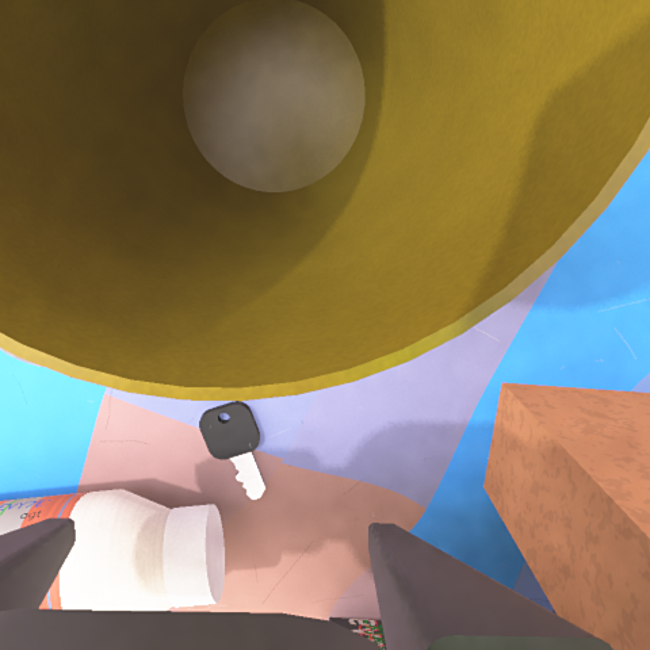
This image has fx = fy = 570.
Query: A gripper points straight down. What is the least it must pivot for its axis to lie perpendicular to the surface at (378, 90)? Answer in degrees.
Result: ~78°.
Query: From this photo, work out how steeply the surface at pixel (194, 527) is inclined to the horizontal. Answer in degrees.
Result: ~68°.
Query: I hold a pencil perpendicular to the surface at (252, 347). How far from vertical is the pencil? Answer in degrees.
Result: ~89°.
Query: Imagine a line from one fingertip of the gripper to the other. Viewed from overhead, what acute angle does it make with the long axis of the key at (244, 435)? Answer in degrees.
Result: ~71°.
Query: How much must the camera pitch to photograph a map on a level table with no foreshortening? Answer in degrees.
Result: ~15°.
